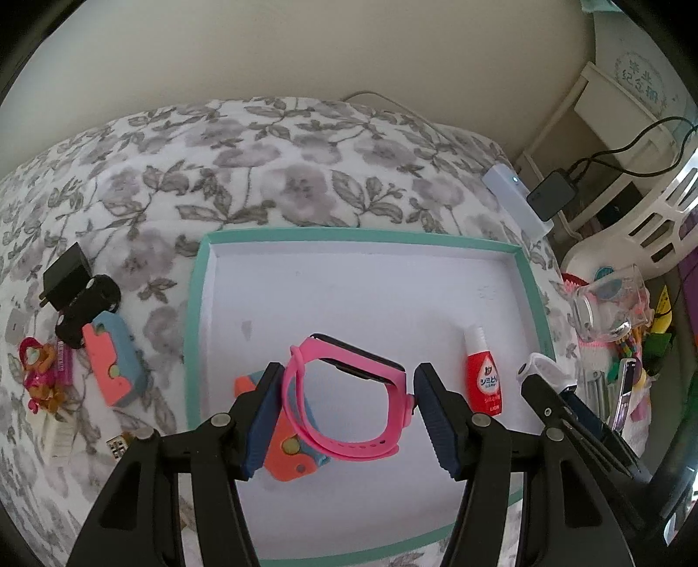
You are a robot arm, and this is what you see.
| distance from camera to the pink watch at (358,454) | 10.3 centimetres |
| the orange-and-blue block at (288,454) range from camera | 13.2 centimetres |
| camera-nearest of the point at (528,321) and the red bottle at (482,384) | The red bottle at (482,384) |
